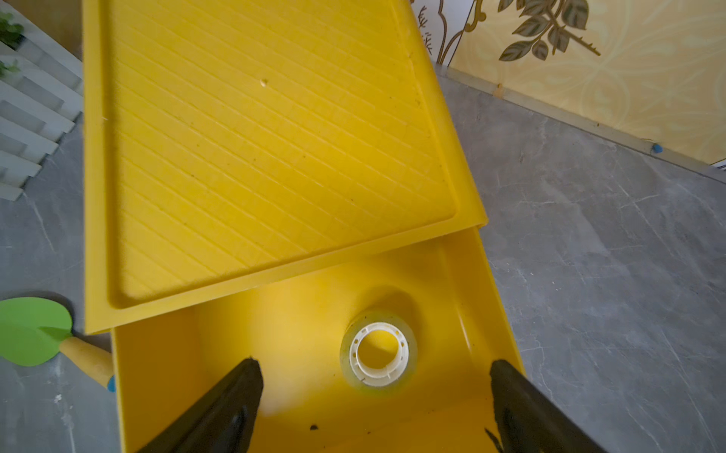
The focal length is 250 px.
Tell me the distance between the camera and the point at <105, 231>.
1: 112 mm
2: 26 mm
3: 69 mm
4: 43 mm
1
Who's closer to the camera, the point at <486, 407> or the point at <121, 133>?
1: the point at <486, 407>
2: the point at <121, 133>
2
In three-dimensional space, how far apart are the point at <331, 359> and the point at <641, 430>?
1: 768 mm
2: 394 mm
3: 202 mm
2
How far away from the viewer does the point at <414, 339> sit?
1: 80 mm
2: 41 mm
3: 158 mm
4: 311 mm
3
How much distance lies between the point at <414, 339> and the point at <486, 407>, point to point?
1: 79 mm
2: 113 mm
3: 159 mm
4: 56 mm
4
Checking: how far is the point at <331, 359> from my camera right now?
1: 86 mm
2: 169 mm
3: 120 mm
2
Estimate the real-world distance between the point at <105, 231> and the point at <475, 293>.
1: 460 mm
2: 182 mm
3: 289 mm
2
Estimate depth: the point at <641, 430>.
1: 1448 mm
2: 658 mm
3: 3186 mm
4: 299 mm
4
